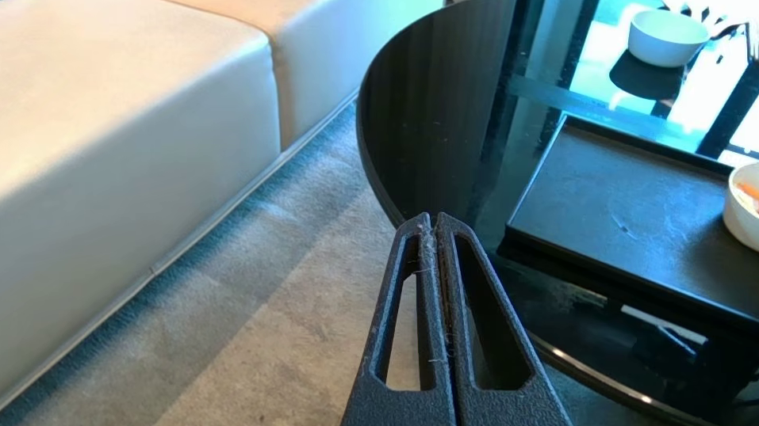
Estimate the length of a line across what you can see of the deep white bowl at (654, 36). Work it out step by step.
Actual size ≈ 10.9 cm
Endpoints: (629, 31), (702, 46)
Size in pixels = sqrt((702 - 629)^2 + (46 - 31)^2) = 75 px
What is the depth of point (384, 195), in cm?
57.2
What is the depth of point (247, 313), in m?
0.996
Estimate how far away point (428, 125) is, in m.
0.671
